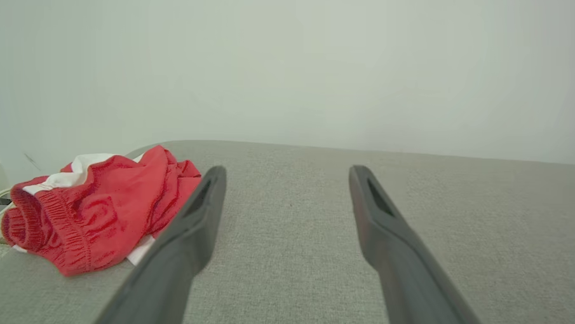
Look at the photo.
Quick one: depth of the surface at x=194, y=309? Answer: Roughly 235 mm.
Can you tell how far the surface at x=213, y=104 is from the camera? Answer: Roughly 639 mm.
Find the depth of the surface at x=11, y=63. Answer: Roughly 634 mm.
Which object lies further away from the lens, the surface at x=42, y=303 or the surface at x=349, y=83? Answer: The surface at x=349, y=83.
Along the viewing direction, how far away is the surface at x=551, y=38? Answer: Roughly 532 mm.
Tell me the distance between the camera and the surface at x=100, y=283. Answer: Roughly 255 mm.
